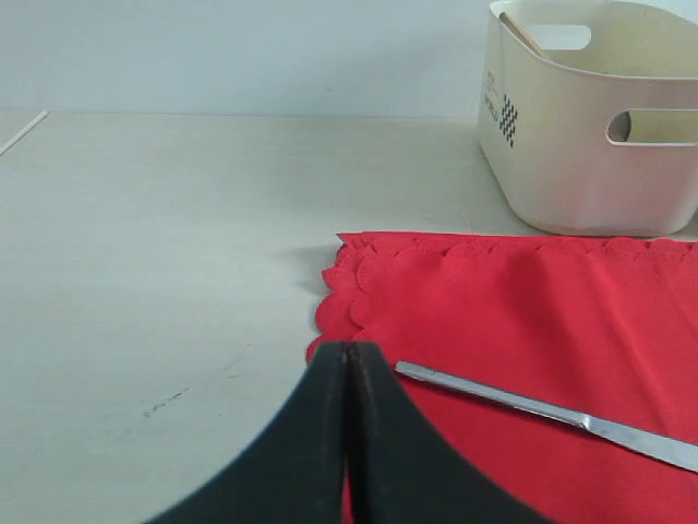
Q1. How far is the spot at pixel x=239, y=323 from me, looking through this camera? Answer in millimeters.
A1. 376 millimeters

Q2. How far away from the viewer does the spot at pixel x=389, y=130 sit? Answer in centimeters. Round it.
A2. 65 centimeters

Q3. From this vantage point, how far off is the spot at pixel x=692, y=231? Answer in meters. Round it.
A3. 0.47 meters

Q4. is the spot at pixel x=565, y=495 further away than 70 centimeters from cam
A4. no

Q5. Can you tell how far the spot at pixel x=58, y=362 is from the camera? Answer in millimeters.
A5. 349 millimeters

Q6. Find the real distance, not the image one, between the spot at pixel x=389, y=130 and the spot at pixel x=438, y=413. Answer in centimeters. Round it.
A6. 41 centimeters

